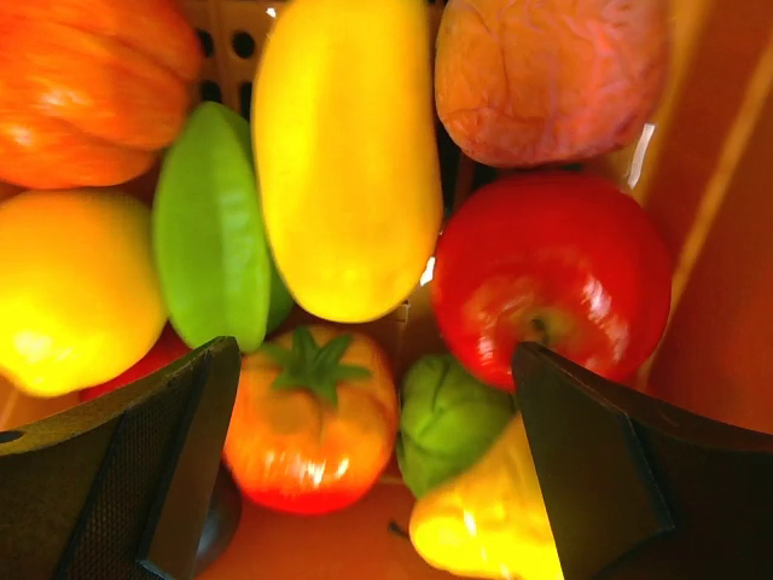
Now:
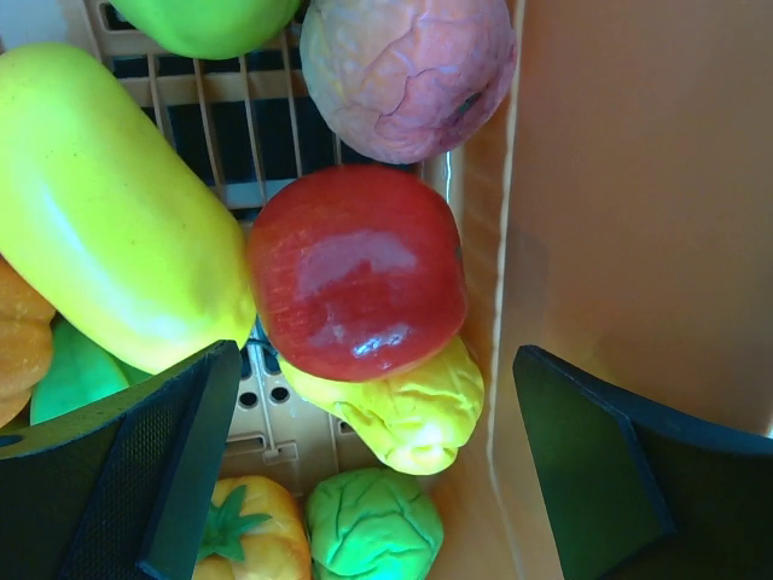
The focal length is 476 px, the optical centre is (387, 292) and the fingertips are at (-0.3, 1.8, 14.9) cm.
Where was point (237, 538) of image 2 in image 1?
[333, 382]
